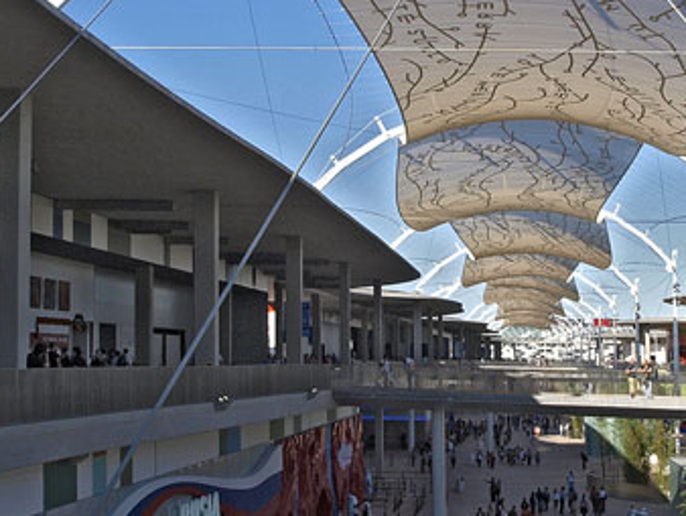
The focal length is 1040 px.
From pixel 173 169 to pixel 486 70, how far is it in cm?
1199

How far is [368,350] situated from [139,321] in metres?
49.1

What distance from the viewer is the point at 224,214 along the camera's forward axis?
1020 inches

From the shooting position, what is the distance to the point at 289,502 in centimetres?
2837

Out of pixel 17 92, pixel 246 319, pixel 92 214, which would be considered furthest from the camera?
pixel 246 319

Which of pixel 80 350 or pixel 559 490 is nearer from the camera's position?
pixel 80 350

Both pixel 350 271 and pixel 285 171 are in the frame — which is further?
pixel 350 271

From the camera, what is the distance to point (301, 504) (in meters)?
29.9

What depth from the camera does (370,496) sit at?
140ft

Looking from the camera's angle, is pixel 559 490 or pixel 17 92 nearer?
pixel 17 92

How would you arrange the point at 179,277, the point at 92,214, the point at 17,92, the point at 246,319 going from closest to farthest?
the point at 17,92 → the point at 92,214 → the point at 179,277 → the point at 246,319

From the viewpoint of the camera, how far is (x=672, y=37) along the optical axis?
2510 centimetres

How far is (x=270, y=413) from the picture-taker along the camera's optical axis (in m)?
23.2

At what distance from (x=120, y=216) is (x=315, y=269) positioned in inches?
636

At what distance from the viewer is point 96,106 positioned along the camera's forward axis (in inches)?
605

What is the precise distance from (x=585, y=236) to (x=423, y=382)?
97.2ft

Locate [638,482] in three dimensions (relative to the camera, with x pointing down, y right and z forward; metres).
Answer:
(9.70, 12.73, 43.41)

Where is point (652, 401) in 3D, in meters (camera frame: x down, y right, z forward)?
(3.53, 7.63, 24.83)

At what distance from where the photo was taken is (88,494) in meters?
15.6

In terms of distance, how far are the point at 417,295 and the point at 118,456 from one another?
51179mm

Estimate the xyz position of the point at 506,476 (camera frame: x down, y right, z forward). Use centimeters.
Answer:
(1059, 791, 4950)

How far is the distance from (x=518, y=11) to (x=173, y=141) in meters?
10.7

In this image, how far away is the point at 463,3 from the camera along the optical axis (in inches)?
972
